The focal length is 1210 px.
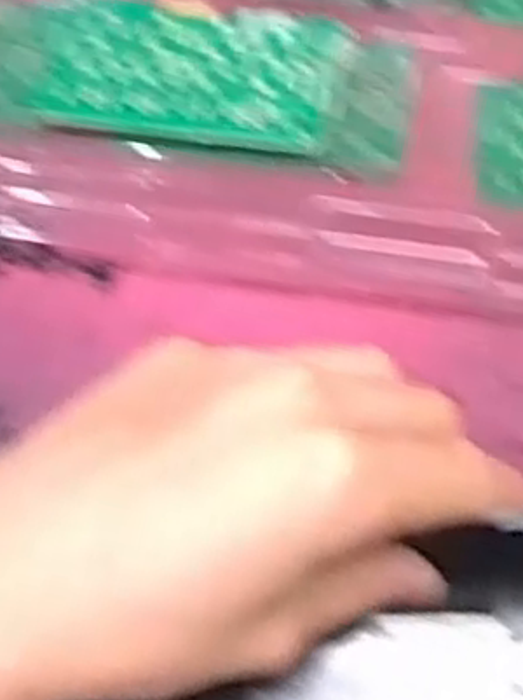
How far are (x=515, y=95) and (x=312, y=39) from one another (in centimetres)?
6.9

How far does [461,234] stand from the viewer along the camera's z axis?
1.123 ft

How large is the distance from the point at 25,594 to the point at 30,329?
0.434 feet

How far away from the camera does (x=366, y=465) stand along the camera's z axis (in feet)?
0.855

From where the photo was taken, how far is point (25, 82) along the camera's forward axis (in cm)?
38.0

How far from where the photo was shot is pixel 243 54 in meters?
0.375

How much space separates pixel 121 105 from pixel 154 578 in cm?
17.4

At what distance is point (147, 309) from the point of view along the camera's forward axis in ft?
1.226

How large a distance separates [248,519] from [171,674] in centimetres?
4.1

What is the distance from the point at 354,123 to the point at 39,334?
117 mm

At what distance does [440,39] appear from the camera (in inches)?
15.27

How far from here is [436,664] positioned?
329 mm

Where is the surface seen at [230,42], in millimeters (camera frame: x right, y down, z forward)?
(-10, -97, 377)

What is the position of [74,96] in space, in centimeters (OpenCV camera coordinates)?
(-6.0, -8.0, 37.7)

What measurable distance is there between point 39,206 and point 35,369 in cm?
5.0

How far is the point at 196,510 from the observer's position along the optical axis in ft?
0.833

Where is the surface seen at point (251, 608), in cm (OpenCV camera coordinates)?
(-0.2, 5.3, 26.1)

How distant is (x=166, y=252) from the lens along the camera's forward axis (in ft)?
1.208
